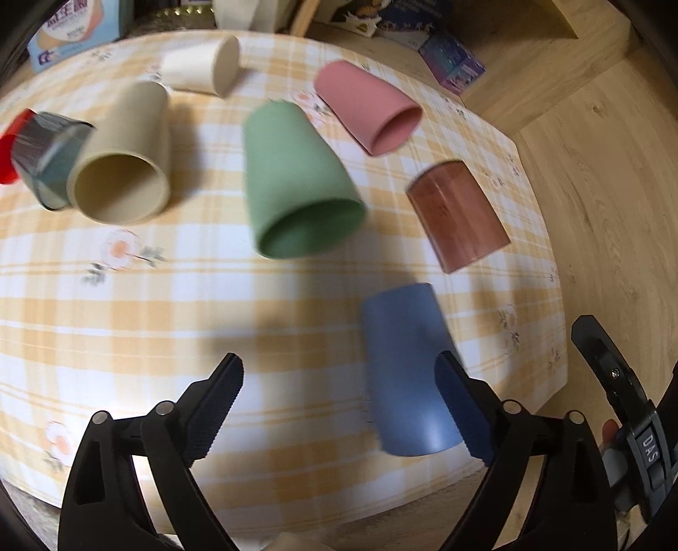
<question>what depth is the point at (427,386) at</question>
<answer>5.4 in</answer>
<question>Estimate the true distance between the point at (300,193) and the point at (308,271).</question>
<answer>3.0 in</answer>
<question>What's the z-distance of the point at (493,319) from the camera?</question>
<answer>10.2 in</answer>
